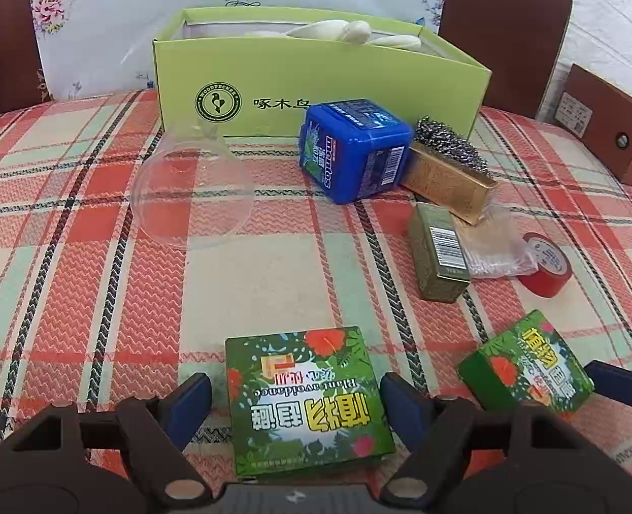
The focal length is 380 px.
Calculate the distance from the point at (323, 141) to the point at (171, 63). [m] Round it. Roughly 0.13 m
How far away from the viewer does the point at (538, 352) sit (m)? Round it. Roughly 0.17 m
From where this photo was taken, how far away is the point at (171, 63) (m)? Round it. Roughly 0.24 m
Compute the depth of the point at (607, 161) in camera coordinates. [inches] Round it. Roughly 17 in
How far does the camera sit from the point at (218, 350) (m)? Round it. Roughly 0.17 m
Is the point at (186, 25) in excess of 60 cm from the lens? No
